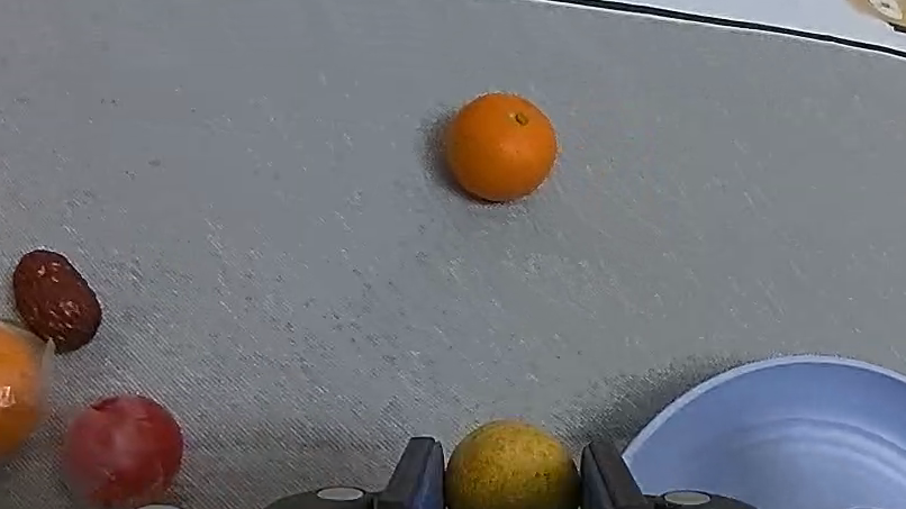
**Suppose the image is rotated 180 degrees. Which of the yellow fruit at (514,481) or the orange at (500,147) would end up nearer the top edge?**
the yellow fruit

**Sorting the red fruit at (126,446) and the orange at (500,147) by pixel x in descending order, which comes first, the red fruit at (126,446) or the orange at (500,147)?**
the orange

**If I drag the yellow fruit at (514,481) straight toward the red fruit at (126,446), which way does it move in the image, right or left?**
left

**If a sonar at the camera pinged, whose echo would come back last, the orange at (500,147) or the yellow fruit at (514,481)?**
the orange

